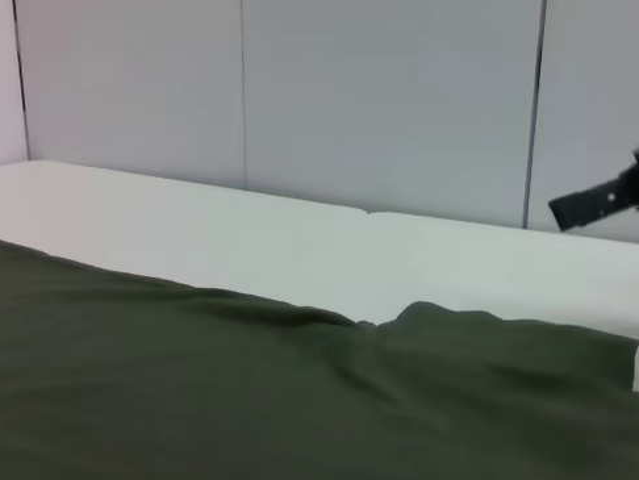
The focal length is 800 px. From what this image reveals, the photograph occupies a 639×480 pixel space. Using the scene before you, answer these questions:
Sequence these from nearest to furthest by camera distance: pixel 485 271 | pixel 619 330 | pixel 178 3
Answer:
pixel 619 330, pixel 485 271, pixel 178 3

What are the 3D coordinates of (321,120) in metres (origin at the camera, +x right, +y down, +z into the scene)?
(0.003, -0.153, 1.023)

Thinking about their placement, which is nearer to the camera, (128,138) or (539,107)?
(539,107)

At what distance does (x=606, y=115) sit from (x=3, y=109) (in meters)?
0.847

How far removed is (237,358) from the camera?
0.576 metres

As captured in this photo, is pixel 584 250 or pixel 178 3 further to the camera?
pixel 178 3

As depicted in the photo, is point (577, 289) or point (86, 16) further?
point (86, 16)

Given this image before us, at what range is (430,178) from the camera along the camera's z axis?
3.203 feet

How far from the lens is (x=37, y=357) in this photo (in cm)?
57.8

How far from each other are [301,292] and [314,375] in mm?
171

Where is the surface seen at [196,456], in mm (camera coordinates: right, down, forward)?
(-69, 122, 453)

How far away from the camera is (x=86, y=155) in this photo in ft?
3.963

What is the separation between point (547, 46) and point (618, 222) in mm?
208

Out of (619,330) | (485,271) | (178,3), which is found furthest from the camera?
(178,3)

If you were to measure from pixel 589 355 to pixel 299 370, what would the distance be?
0.211 meters

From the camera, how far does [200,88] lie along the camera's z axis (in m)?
1.090

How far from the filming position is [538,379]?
21.26 inches

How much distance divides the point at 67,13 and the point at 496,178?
65.1 centimetres

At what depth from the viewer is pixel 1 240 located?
855 mm

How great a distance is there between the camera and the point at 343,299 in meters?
0.696

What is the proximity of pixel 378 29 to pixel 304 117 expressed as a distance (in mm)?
149

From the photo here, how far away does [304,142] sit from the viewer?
104.3 cm

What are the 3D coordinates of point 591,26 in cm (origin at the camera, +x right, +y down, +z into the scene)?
(28.7, -22.6, 85.2)
